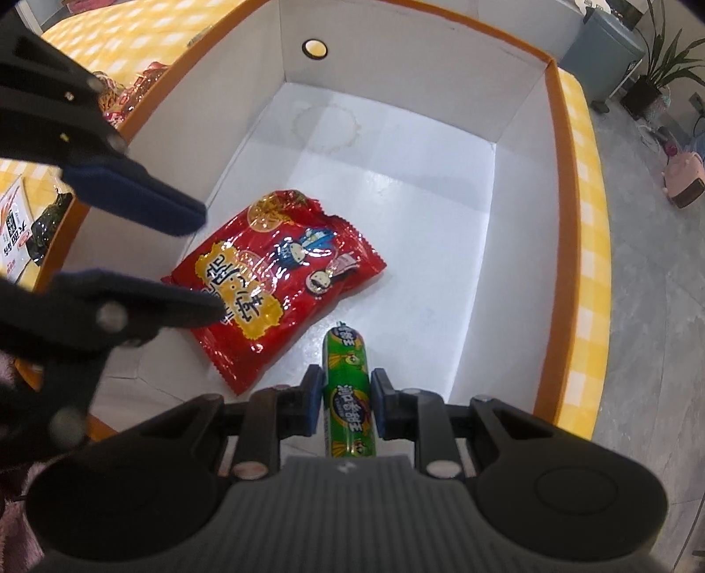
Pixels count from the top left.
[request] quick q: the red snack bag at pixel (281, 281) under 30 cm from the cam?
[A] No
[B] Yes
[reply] B
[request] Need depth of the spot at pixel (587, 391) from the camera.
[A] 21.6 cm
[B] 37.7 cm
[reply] A
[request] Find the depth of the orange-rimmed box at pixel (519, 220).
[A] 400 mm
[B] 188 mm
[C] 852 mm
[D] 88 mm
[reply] B
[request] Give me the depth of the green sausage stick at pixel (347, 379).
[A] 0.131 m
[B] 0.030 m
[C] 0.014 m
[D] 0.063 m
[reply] A
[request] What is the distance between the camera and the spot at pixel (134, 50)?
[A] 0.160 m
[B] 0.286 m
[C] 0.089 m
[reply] B
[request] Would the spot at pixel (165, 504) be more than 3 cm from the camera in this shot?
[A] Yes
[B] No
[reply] A
